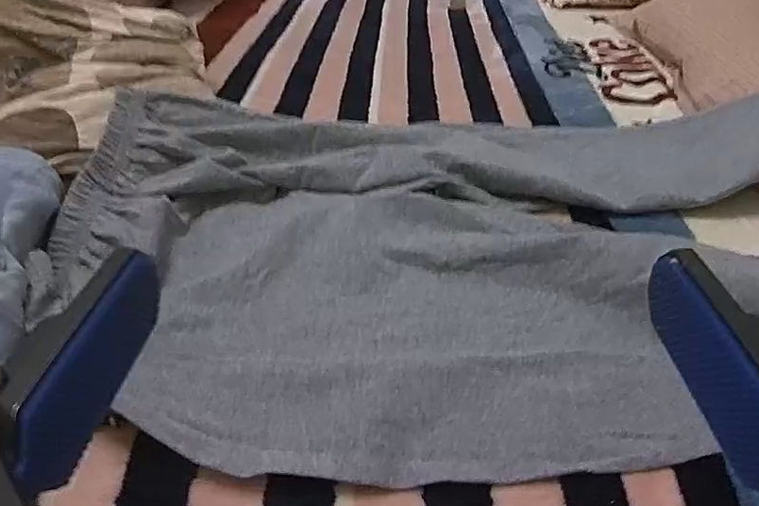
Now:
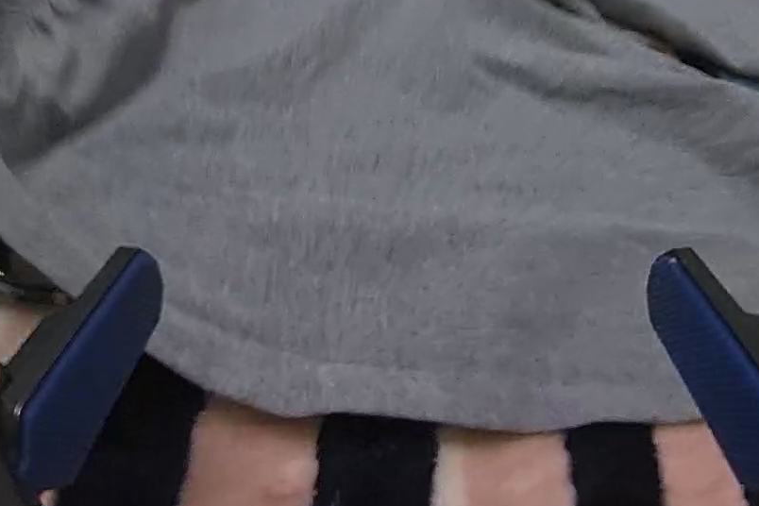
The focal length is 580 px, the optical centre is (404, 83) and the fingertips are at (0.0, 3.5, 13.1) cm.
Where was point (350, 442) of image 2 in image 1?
[282, 494]
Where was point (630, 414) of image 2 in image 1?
[470, 479]
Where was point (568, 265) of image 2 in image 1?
[431, 386]
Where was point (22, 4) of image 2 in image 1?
[68, 249]
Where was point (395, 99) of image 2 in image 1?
[322, 289]
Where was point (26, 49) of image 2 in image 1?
[77, 278]
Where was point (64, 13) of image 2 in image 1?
[96, 253]
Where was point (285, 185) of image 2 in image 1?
[245, 351]
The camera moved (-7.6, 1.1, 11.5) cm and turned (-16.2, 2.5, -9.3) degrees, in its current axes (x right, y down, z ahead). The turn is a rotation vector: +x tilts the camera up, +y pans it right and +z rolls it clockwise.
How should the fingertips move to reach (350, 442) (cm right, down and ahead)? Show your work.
Match in image 1: (282, 494)
Lens distortion: too large to triangulate
Depth by eye ≈ 14.0 cm
Right of the camera ≈ -1.5 cm
Down from the camera ≈ 10.1 cm
Offset = (right, down, depth) - fingertips = (-1.5, 10.1, 14.0) - (0.0, 3.5, 13.1) = (-1.5, 6.6, 0.9) cm
Between the fingers? no
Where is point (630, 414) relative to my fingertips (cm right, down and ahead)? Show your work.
Match in image 1: (470, 479)
Lens distortion: too large to triangulate
Depth by eye ≈ 15.4 cm
Right of the camera ≈ 7.3 cm
Down from the camera ≈ 10.7 cm
Offset = (right, down, depth) - fingertips = (7.3, 10.7, 15.4) - (0.0, 3.5, 13.1) = (7.3, 7.2, 2.3) cm
Between the fingers? no
